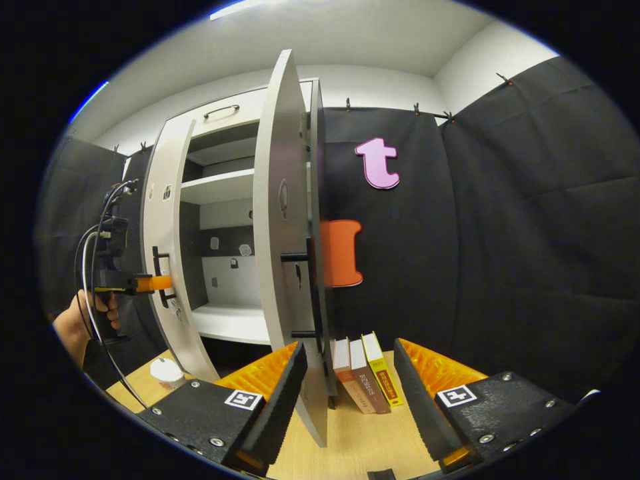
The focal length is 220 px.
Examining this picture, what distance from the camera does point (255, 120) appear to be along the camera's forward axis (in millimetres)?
439

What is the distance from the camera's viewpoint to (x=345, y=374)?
0.426m

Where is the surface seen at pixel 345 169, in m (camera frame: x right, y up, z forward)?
(0.103, 0.352, 0.888)

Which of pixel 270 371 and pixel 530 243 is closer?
pixel 270 371

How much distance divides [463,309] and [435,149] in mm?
882

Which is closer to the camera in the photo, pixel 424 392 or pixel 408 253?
pixel 424 392

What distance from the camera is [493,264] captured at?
622 millimetres

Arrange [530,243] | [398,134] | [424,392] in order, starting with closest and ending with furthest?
[424,392], [530,243], [398,134]

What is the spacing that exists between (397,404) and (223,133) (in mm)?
996

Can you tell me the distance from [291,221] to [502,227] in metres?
0.786

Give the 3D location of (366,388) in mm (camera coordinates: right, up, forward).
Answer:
(104, -433, 414)

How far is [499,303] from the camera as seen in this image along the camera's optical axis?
565 mm

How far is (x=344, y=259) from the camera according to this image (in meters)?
0.853

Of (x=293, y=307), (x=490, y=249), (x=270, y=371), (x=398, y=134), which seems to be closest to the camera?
(x=270, y=371)

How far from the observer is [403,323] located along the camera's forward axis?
0.819 m

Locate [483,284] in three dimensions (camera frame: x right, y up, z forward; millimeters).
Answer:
(659, -205, 667)

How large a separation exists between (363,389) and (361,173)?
903 mm

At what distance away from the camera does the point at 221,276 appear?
75.1 centimetres

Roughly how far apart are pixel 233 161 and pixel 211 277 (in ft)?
1.661

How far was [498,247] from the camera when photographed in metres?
0.605

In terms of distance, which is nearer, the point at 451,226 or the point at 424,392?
the point at 424,392

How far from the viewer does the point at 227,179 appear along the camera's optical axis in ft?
1.528

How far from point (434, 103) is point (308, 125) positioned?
136.6 centimetres
